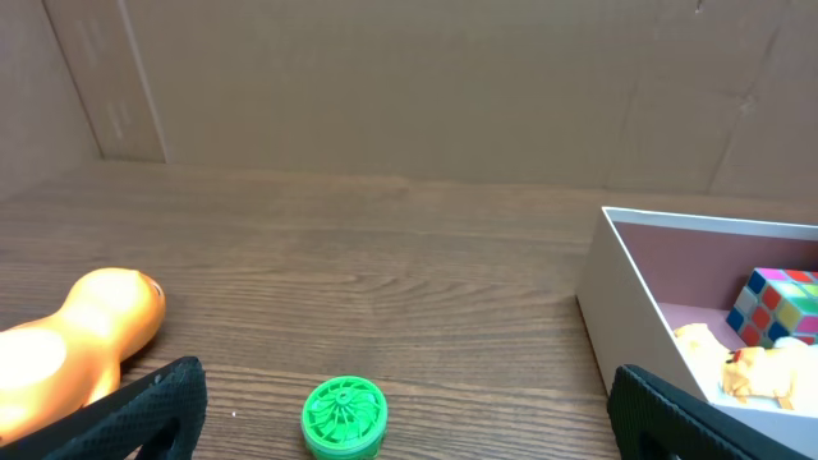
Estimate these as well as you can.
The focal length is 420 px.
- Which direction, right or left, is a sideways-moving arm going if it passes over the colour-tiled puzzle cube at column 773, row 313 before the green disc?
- Left.
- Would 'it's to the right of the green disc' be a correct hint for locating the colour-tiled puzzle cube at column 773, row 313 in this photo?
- Yes.
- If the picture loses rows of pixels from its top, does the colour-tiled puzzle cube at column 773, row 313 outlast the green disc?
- No.
